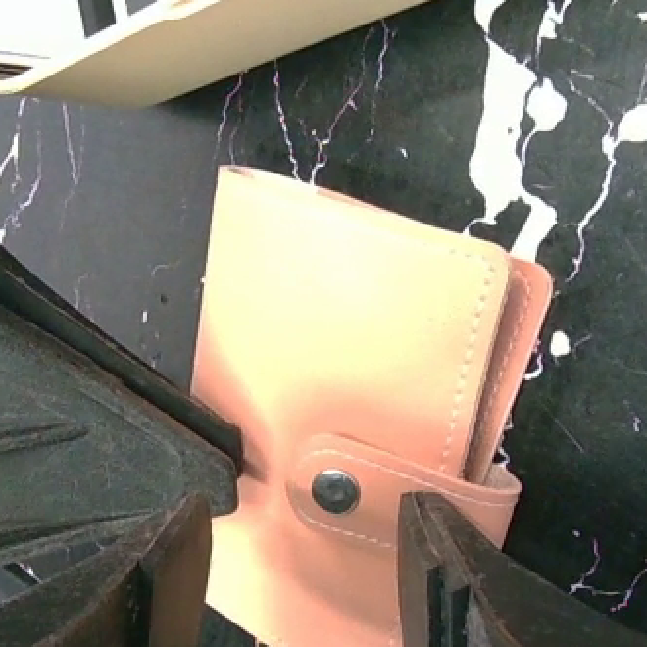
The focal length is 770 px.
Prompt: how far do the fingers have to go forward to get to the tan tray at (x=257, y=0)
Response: 55 mm.

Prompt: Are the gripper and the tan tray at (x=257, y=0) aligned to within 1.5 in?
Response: No.

